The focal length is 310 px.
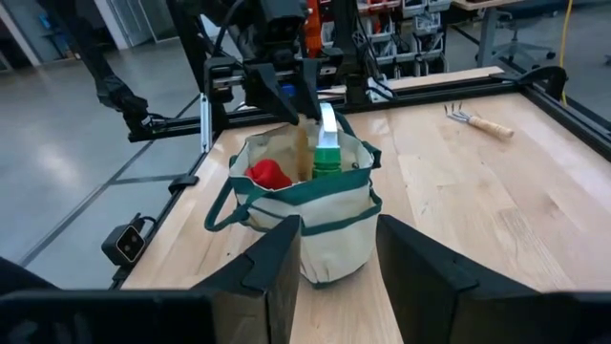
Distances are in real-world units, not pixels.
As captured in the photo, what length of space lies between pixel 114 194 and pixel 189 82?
2.080 meters

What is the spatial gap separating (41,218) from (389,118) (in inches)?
108.38

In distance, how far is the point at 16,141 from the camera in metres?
3.781

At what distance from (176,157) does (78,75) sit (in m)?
4.119

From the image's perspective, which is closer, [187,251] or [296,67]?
[296,67]

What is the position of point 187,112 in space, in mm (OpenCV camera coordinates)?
(-1287, -664, 3303)

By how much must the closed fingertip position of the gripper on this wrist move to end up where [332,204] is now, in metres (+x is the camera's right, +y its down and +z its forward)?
(0.015, 0.013, 0.199)

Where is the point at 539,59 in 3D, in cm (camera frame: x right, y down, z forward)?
(217.2, -106.4, 283.0)

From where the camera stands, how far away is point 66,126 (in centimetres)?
392.7

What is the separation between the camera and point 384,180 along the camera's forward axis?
1.725 ft

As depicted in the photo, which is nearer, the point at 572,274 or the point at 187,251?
the point at 572,274

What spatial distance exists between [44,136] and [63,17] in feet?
13.449

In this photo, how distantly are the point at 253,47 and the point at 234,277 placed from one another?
14.56 inches

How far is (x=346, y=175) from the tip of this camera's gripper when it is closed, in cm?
20.2

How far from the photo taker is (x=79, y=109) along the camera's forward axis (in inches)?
172.30

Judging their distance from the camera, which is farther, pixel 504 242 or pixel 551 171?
pixel 551 171

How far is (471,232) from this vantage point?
1.316 feet

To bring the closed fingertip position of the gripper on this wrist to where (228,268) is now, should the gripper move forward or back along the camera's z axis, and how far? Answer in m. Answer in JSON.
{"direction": "back", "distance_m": 0.043}

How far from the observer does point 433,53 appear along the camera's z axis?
2.174 meters

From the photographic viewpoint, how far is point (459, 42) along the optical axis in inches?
138.54

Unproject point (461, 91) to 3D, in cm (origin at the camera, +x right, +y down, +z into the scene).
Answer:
(36.2, -19.3, 71.4)

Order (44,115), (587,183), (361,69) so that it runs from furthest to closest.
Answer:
(44,115)
(361,69)
(587,183)

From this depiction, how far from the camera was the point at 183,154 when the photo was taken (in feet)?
8.967

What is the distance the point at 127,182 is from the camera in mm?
2502

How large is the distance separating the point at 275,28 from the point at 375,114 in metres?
0.432

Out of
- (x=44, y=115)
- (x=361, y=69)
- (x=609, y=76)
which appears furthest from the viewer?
(x=44, y=115)

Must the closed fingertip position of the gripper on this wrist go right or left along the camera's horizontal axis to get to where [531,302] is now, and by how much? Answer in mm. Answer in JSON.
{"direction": "right", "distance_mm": 20}
